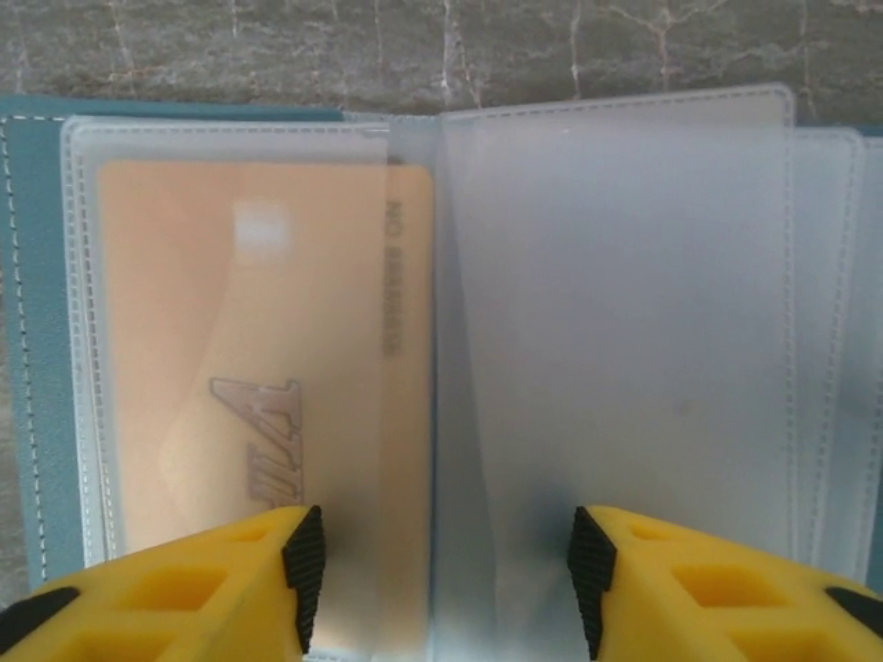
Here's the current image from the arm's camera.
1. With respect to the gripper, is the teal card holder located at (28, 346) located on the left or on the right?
left
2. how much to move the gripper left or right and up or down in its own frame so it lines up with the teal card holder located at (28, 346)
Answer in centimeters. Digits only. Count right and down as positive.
[-7.8, -2.6]
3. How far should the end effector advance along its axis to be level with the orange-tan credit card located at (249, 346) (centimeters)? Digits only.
1.2
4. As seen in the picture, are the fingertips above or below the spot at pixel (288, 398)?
below
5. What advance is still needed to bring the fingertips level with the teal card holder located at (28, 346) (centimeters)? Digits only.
1.9
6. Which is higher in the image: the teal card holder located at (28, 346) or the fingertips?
the teal card holder located at (28, 346)
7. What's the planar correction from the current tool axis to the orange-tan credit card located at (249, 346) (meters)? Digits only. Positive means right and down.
[-0.034, -0.029]
